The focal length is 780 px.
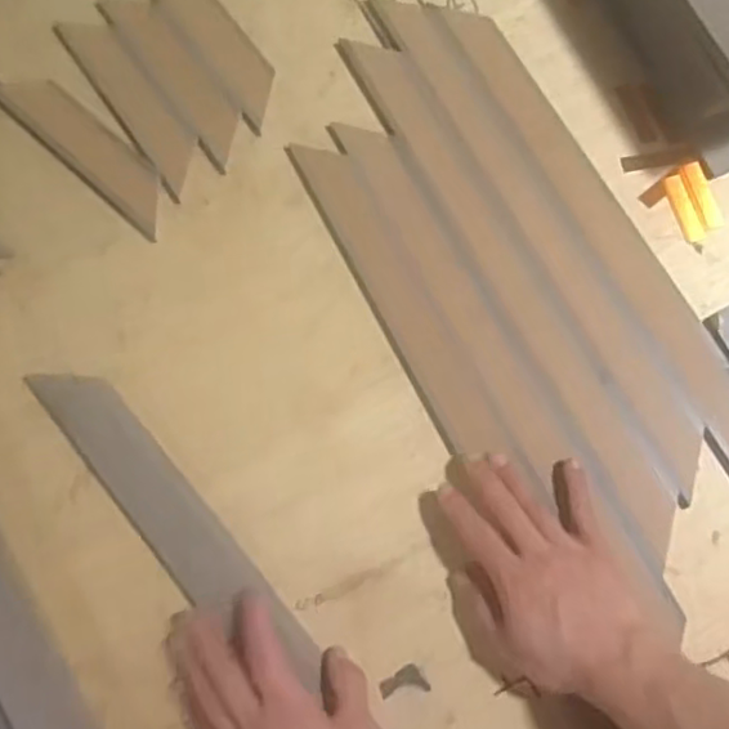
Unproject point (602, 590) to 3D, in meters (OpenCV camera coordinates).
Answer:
(0.163, 0.148, 0.522)

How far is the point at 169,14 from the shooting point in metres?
0.746

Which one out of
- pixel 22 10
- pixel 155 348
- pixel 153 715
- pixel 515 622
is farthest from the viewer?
pixel 22 10

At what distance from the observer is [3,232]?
2.250 ft

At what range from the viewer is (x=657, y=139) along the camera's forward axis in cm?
65.0

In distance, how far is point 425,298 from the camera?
0.630m

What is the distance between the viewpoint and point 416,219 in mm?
652

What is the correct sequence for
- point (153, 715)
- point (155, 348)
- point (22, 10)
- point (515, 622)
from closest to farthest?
1. point (515, 622)
2. point (153, 715)
3. point (155, 348)
4. point (22, 10)

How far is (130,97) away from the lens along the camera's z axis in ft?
2.362

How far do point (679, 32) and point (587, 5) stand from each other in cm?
13.9

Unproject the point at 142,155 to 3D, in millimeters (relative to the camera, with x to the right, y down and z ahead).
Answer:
(-187, -187, 702)

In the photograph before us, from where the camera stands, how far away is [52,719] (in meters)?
0.591

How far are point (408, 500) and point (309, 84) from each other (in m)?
0.383

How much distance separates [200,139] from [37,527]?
0.337 meters

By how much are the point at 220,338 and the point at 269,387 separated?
2.33 inches

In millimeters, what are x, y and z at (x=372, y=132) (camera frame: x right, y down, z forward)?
(12, -211, 688)

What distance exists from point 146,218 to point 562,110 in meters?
0.374

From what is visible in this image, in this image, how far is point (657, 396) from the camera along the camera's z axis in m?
0.582

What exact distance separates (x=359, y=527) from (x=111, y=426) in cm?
21.1

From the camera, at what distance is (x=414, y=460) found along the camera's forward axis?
0.607m

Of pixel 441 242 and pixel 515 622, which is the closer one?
pixel 515 622

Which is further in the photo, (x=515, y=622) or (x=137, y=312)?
(x=137, y=312)
